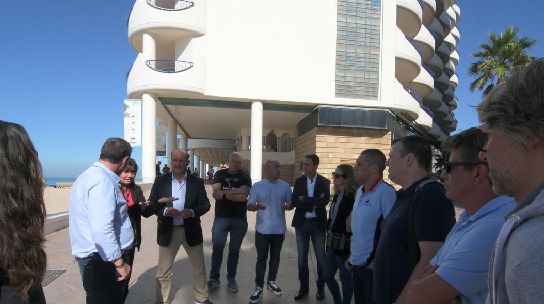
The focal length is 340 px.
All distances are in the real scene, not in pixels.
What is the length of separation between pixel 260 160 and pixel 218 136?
740 inches

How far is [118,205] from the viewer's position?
119 inches

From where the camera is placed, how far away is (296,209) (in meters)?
4.84

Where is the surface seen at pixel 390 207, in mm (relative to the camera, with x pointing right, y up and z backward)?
(1056, -495, -2978)

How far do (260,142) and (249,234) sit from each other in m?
12.9

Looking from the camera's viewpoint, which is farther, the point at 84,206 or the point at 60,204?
the point at 60,204

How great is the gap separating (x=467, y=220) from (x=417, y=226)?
16.7 inches

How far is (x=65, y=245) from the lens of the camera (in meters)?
7.16

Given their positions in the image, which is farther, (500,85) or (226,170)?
(226,170)

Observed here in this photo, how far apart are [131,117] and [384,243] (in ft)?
58.2

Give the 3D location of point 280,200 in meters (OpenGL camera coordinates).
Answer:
(0.13, -0.71, -5.01)

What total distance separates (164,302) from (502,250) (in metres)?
4.06

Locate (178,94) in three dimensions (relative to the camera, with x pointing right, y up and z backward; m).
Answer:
(-5.43, 3.35, -19.88)

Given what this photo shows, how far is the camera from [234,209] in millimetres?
4977

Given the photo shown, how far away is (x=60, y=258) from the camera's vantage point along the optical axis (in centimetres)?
628

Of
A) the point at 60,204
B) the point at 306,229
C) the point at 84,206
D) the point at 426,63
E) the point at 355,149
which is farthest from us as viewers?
the point at 426,63

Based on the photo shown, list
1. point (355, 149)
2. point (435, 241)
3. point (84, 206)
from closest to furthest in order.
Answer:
point (435, 241)
point (84, 206)
point (355, 149)

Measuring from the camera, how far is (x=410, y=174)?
2.34 m

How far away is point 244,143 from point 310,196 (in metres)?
25.9

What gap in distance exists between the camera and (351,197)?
4.11 m

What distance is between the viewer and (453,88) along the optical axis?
4998 cm

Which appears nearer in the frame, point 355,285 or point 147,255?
point 355,285

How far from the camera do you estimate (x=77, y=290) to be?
476 cm
